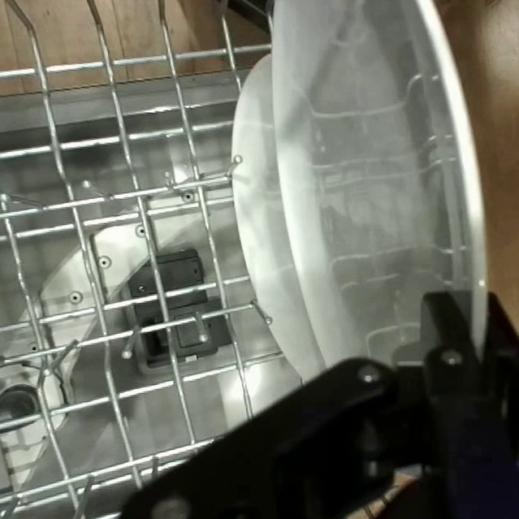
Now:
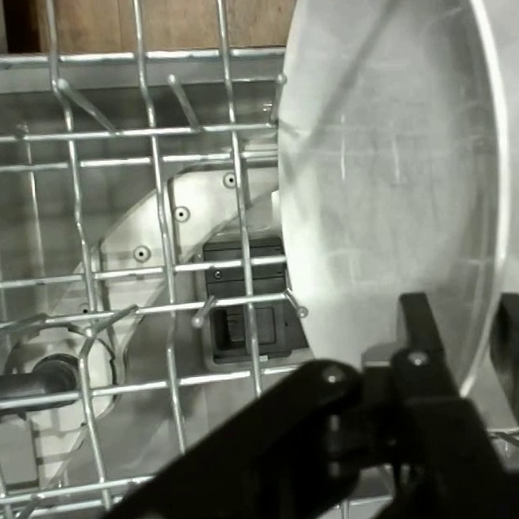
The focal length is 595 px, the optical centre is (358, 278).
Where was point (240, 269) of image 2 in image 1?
[157, 301]
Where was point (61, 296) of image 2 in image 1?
[12, 339]
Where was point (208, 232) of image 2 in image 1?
[128, 273]
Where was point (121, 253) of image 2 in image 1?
[58, 298]
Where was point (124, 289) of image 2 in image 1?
[64, 327]
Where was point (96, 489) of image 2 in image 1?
[62, 485]
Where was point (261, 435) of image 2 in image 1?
on the gripper
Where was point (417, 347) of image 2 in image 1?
on the gripper
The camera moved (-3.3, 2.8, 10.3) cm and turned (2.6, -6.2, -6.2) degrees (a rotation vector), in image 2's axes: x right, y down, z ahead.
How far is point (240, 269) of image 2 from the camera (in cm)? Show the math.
In image 1: (157, 301)
Lens distortion: small
Corrected for the turn = (157, 301) rotated by (-2.6, 6.2, 6.2) degrees = (223, 309)
Parallax in y = 309 - 269 = 40 px
Pixels from centre = 309 - 278 = 31 px
Depth = (focal length * move down - pixels from centre * move ahead) / parallax = (595 * 2.8 - 31 * 10.3) / 40 = (1666 - 319.3) / 40 = 1346.7 / 40 = 33.7 cm
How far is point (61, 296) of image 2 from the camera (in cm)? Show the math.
In image 1: (12, 339)
Lens distortion: small
Corrected for the turn = (12, 339) rotated by (-2.6, 6.2, 6.2) degrees = (86, 330)
Parallax in y = 330 - 296 = 34 px
Pixels from centre = 330 - 278 = 52 px
Depth = (focal length * move down - pixels from centre * move ahead) / parallax = (595 * 2.8 - 52 * 10.3) / 34 = (1666 - 535.6) / 34 = 1130.4 / 34 = 33.2 cm
